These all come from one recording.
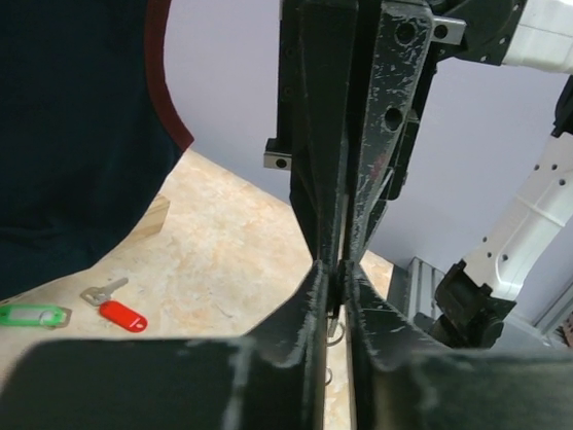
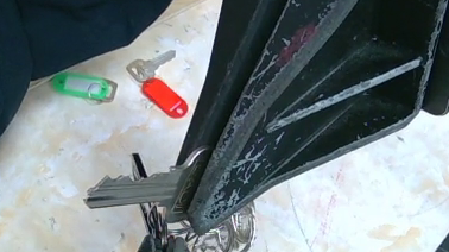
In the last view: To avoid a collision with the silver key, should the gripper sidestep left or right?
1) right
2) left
1)
